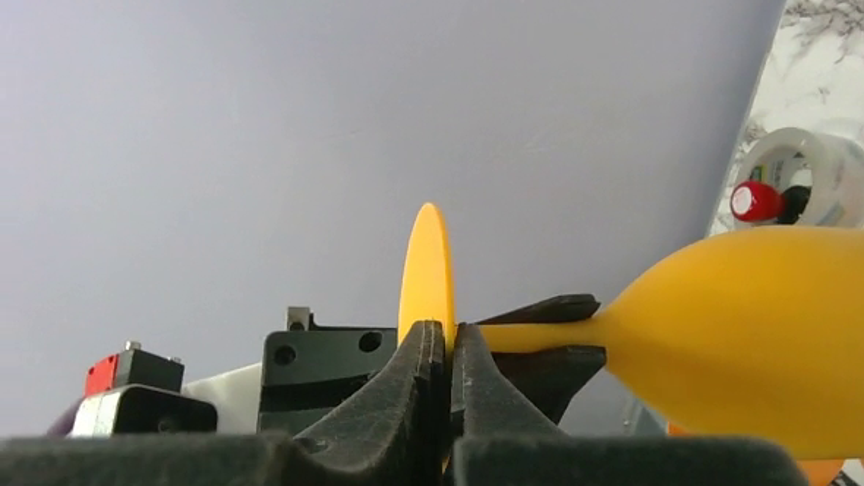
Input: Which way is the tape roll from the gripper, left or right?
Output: From what I can see, right.
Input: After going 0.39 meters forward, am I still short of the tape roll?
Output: no
